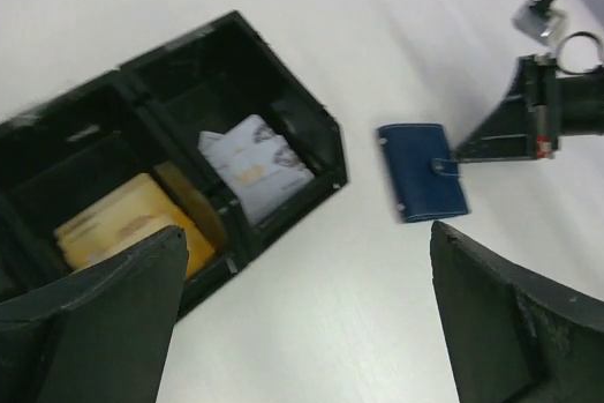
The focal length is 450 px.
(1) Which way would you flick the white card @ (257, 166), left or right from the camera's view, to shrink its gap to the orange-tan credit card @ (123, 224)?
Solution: left
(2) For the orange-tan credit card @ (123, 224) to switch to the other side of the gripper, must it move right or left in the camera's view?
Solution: right
